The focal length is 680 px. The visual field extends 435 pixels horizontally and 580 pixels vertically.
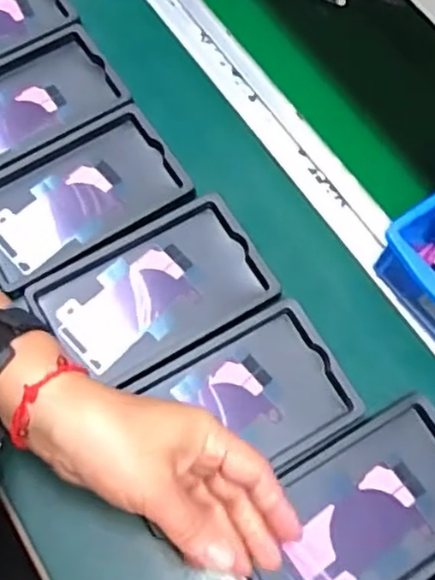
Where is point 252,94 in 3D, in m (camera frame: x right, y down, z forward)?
(0.029, -0.163, 0.562)

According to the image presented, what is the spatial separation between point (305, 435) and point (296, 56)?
32.3 centimetres

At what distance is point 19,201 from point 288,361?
0.767ft

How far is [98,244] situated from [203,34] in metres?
0.22

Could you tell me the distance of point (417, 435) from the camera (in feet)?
1.54

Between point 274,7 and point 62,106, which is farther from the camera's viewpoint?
point 274,7

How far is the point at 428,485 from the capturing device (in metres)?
0.46

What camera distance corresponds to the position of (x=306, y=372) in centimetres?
48.2

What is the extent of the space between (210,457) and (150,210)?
0.20m

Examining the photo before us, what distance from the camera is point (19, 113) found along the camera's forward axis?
0.53 m

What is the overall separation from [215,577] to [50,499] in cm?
11.5

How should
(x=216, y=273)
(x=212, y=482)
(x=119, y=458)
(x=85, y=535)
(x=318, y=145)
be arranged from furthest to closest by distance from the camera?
1. (x=318, y=145)
2. (x=216, y=273)
3. (x=85, y=535)
4. (x=212, y=482)
5. (x=119, y=458)

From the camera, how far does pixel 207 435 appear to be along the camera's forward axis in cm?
36.0

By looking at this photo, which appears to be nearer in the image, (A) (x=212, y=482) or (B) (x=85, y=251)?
(A) (x=212, y=482)

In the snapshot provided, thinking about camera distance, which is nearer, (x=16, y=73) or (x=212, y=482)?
(x=212, y=482)

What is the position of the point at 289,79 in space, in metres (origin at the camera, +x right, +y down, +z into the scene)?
(0.062, -0.182, 0.584)

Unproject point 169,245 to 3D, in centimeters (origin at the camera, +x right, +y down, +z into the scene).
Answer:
(-3.5, -3.4, 50.2)

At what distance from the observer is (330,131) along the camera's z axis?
0.56 m

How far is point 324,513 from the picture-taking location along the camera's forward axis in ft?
1.49

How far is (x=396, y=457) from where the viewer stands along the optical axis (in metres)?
0.47

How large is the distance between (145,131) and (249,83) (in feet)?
0.35

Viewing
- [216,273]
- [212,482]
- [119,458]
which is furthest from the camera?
[216,273]

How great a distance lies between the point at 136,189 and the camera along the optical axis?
1.687 ft
